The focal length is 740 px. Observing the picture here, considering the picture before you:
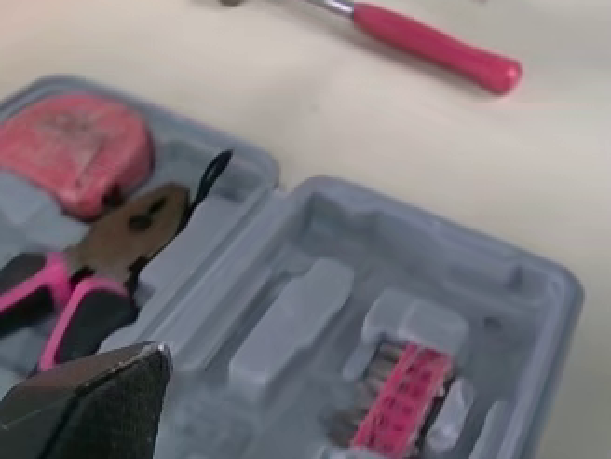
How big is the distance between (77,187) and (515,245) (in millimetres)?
169

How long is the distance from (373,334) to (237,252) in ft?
0.190

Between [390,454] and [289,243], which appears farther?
[289,243]

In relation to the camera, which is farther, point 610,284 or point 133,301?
point 610,284

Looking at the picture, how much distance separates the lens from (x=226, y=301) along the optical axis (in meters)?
0.254

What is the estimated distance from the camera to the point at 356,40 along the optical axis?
42.6 centimetres

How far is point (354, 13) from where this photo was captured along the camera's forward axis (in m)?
0.428

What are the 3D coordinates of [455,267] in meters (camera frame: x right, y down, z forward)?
(0.058, 0.015, 0.283)

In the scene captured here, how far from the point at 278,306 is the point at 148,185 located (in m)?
0.089

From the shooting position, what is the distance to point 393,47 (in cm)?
42.2

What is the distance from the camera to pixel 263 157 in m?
0.308

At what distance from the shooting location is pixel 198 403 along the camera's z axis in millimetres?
231

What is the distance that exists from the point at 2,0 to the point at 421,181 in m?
0.251

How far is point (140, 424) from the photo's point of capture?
0.294 feet

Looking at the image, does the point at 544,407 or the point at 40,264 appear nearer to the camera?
the point at 544,407

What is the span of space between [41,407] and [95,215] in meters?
0.226

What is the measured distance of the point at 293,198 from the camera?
293 millimetres

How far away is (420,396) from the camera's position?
23.1 centimetres

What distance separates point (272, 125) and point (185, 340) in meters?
0.148

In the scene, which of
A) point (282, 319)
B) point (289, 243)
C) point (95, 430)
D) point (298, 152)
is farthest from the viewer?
point (298, 152)

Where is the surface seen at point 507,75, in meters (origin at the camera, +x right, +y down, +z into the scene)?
(0.108, -0.081, 0.396)

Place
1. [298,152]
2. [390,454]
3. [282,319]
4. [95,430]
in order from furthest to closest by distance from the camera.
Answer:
[298,152] → [282,319] → [390,454] → [95,430]

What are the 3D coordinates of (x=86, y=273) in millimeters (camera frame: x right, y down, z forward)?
(-76, 16, 261)
